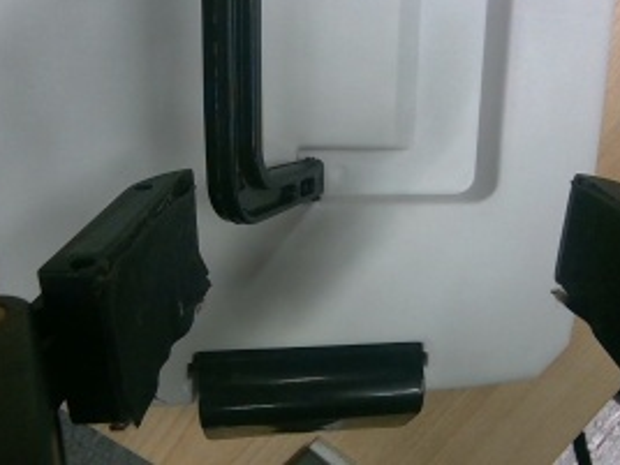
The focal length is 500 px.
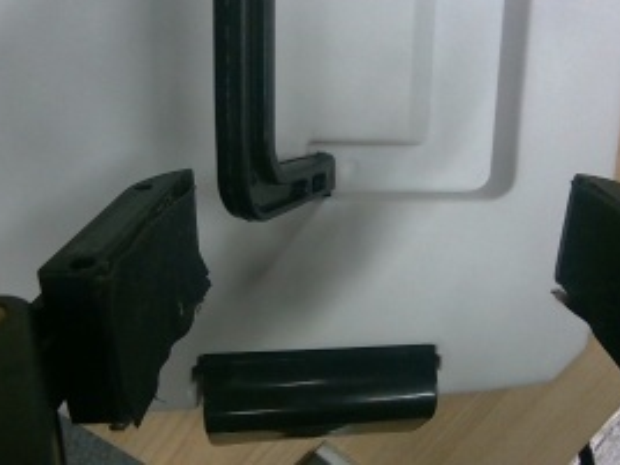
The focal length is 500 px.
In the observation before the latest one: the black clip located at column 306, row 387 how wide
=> Approx. 2.6 cm
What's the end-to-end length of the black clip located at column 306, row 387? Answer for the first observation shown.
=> Approx. 6.8 cm
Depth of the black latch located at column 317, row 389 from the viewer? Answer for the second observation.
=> Approx. 14.2 cm
